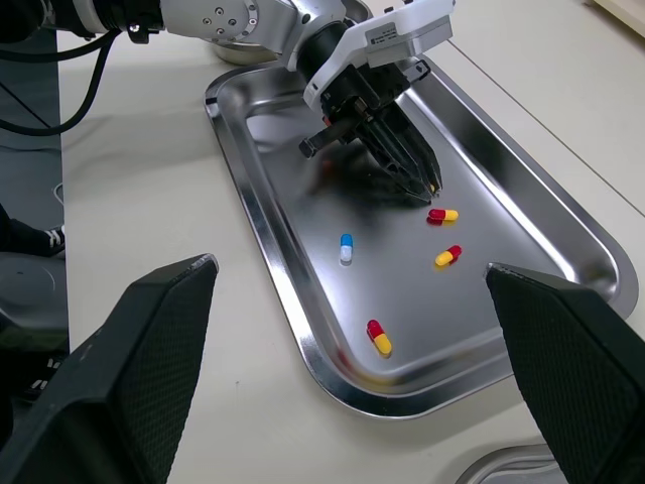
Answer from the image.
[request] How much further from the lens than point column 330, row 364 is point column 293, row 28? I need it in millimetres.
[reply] 83 millimetres
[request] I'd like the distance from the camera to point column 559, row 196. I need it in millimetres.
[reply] 265 millimetres
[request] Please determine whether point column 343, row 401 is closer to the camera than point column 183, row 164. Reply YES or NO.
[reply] YES
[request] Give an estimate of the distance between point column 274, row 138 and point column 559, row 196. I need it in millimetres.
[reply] 222 millimetres
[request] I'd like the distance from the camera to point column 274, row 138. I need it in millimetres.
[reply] 332 millimetres
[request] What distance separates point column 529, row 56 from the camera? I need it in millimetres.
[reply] 418 millimetres
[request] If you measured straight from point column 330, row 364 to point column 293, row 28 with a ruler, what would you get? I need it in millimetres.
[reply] 238 millimetres
